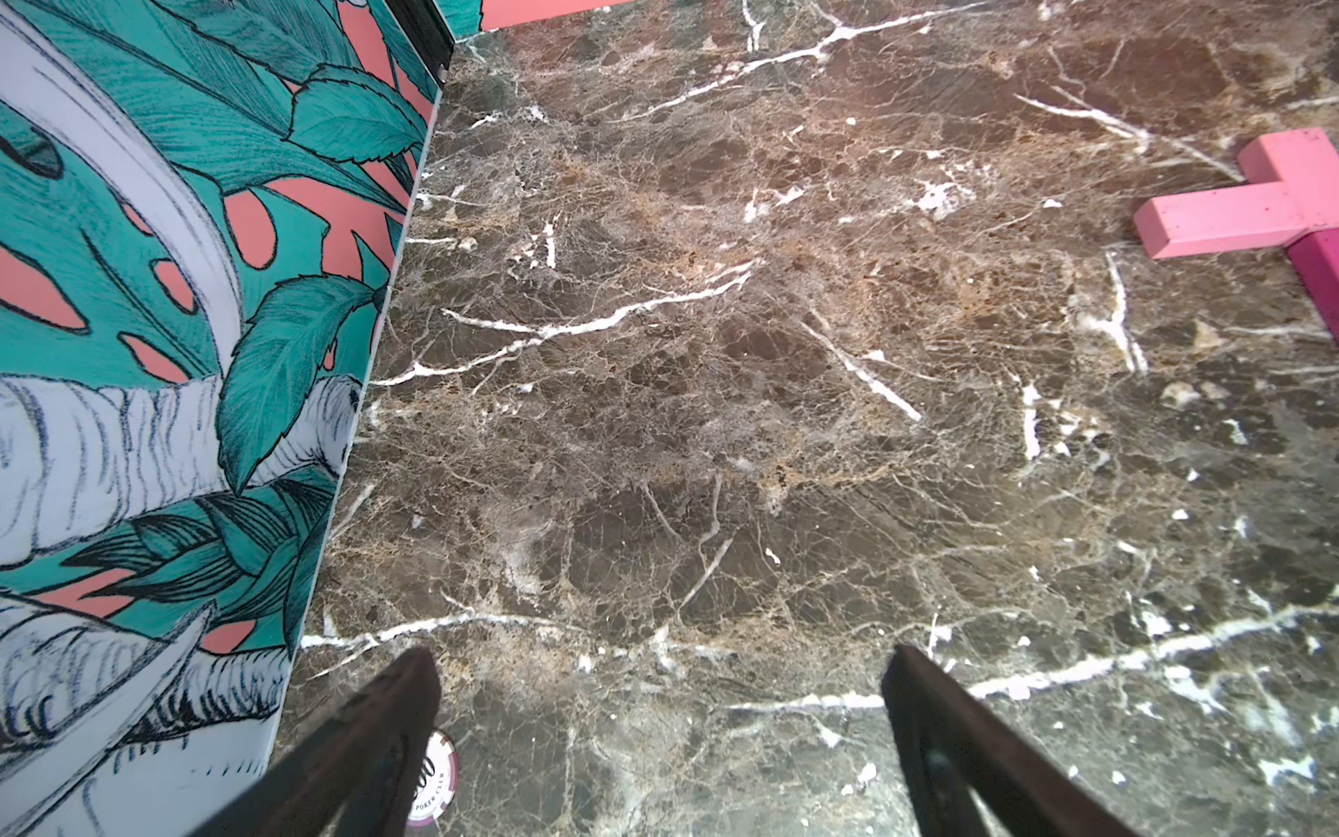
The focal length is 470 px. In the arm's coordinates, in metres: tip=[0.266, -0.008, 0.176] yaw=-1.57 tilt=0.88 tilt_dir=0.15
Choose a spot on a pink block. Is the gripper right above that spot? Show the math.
Pink block: at (1201, 216)
Going straight down, the gripper lands at: (715, 637)
Error right in the image ≈ 0.271 m
Error up in the image ≈ 0.194 m
Image right, in the arm's axes = (cos(yaw), sin(yaw)) = (cos(-1.57), sin(-1.57)) = (0.001, -1.000)
Image up, in the arm's axes = (-sin(yaw), cos(yaw)) = (1.000, 0.001)
Move = error right * image right + error up * image up = 0.271 * (0.001, -1.000) + 0.194 * (1.000, 0.001) = (0.194, -0.271) m
Target = tip + move = (0.266, -0.008) + (0.194, -0.271) = (0.460, -0.279) m
Length of the move = sqrt(0.194^2 + (-0.271)^2) = 0.333 m
Lined up (within 0.02 m)? 0.333 >= 0.02, so no
